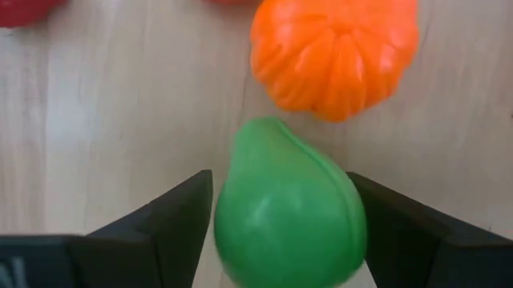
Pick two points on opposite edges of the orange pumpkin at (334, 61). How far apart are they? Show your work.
Physical size ≈ 4.9 cm
Edges: (251, 61), (411, 61)
Size in the image = 411 - 251 = 160 px
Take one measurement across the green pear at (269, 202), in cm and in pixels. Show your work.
Physical size ≈ 4.5 cm
Edges: (218, 202), (361, 202)
Size in the image = 361 - 218 = 143 px
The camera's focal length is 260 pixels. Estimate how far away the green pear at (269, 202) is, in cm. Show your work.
Depth = focal length * physical size / size in the image = 260 * 4.5 / 143 = 8.2 cm
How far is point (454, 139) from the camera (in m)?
0.102
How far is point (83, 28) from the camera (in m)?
0.117
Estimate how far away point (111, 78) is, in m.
0.119
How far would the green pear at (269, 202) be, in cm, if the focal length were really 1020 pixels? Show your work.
Depth = focal length * physical size / size in the image = 1020 * 4.5 / 143 = 32.1 cm
